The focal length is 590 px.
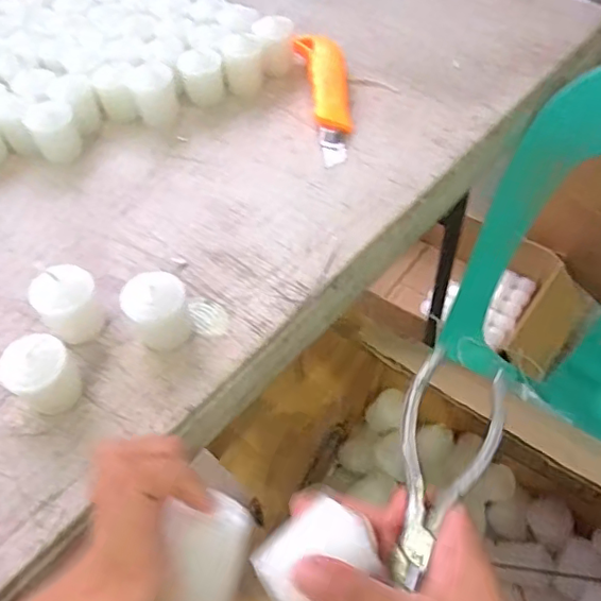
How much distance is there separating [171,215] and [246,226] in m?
0.064

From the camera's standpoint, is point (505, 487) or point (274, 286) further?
point (505, 487)

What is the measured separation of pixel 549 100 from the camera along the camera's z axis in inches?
21.46

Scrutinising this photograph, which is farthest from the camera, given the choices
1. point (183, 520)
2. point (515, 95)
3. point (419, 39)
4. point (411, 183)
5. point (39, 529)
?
point (419, 39)

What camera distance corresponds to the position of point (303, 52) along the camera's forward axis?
56.2 cm

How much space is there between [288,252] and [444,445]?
274mm

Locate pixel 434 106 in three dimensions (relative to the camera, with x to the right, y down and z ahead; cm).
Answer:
(12.1, -17.5, 53.3)

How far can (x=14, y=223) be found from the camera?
1.543 ft

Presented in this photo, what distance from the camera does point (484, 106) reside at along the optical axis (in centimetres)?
52.8

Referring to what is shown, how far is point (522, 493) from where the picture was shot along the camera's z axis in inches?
22.96

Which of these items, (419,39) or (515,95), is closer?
(515,95)

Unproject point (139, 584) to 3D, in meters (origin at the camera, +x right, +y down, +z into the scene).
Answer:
(-0.060, 0.107, 0.221)

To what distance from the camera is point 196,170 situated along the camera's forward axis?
49.8cm

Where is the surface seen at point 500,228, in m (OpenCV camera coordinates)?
(0.214, -0.077, 0.630)

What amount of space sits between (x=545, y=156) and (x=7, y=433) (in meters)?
0.523

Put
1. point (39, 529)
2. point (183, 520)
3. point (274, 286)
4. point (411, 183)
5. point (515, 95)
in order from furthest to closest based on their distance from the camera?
point (515, 95)
point (411, 183)
point (274, 286)
point (39, 529)
point (183, 520)

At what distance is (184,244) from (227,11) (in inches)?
11.17

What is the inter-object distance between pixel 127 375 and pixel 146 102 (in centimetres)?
25.8

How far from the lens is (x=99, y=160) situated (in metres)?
0.521

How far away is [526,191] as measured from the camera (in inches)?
23.86

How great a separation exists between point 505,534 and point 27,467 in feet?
1.445

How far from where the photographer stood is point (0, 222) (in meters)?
0.471

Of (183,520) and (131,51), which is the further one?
(131,51)
